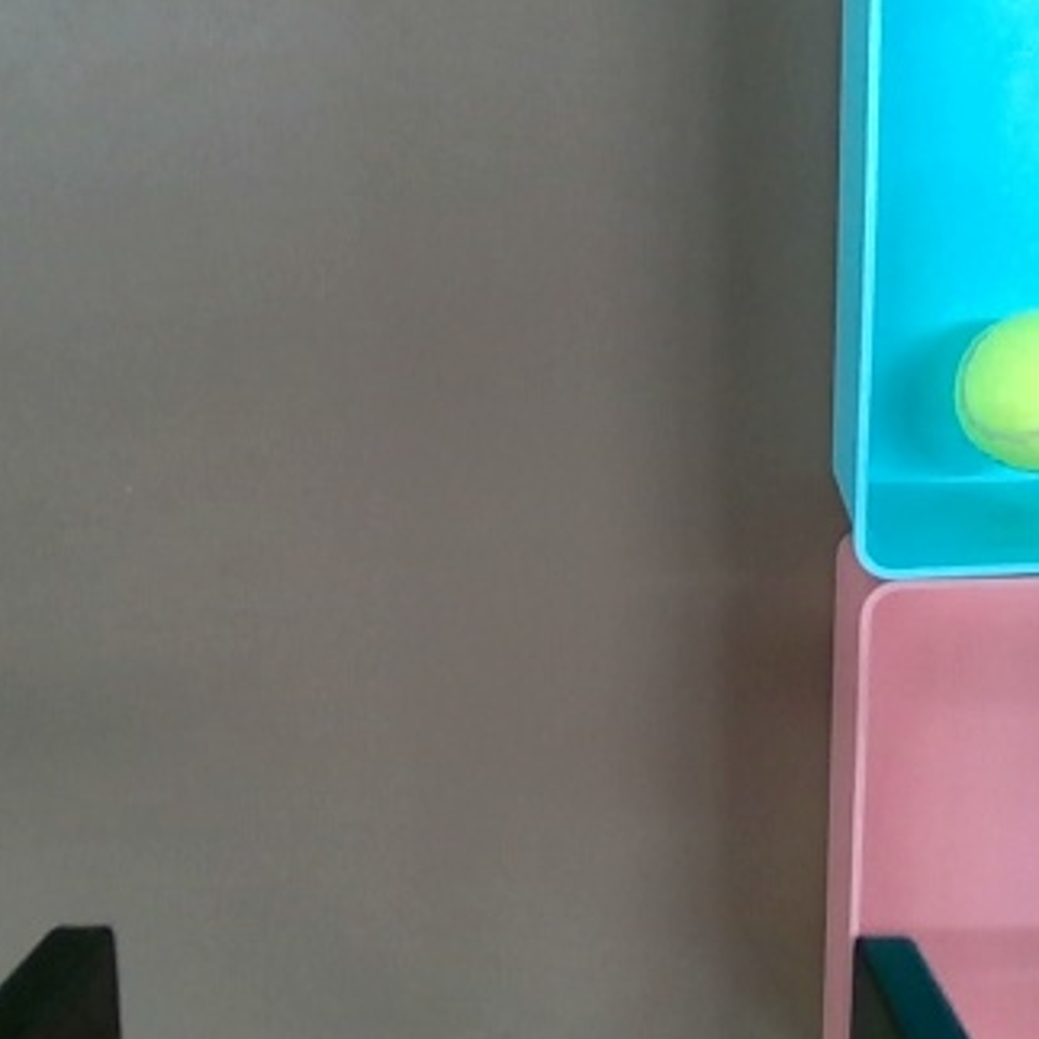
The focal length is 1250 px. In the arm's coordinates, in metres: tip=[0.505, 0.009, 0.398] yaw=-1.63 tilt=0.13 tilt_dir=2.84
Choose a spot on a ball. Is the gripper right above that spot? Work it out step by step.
Ball: at (1037, 377)
Going straight down, the gripper lands at: (571, 427)
Offset right in the image ≈ 0.185 m
Offset up in the image ≈ 0.027 m
Image right, in the arm's axes = (cos(yaw), sin(yaw)) = (cos(-1.63), sin(-1.63)) = (-0.059, -0.998)
Image up, in the arm's axes = (-sin(yaw), cos(yaw)) = (0.998, -0.059)
Move = offset right * image right + offset up * image up = 0.185 * (-0.059, -0.998) + 0.027 * (0.998, -0.059) = (0.016, -0.186) m
Target = tip + move = (0.505, 0.009) + (0.016, -0.186) = (0.521, -0.177) m
Length of the move = sqrt(0.016^2 + (-0.186)^2) = 0.187 m
Lined up (within 0.02 m)? 0.187 >= 0.02, so no
